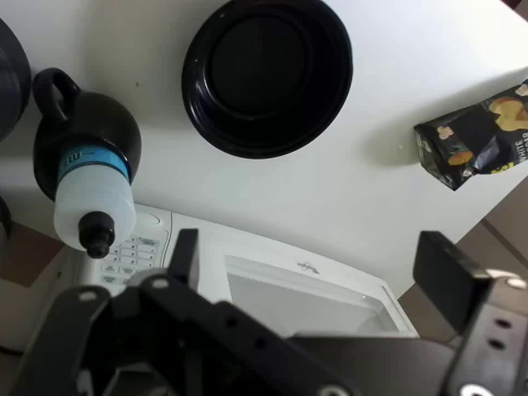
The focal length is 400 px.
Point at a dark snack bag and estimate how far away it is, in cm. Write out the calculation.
Pixel: (491, 131)
Edge pixels: (479, 102), (501, 172)
Size in the image = √((501 − 479)² + (172 − 102)²) = 73 px
Real size ≈ 9.4 cm
Distance from the camera = focal length × real size / size in the image = 400 × 9.4 / 73 = 51.5 cm
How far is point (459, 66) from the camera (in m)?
0.497
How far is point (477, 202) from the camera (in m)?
0.652
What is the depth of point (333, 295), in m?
0.625
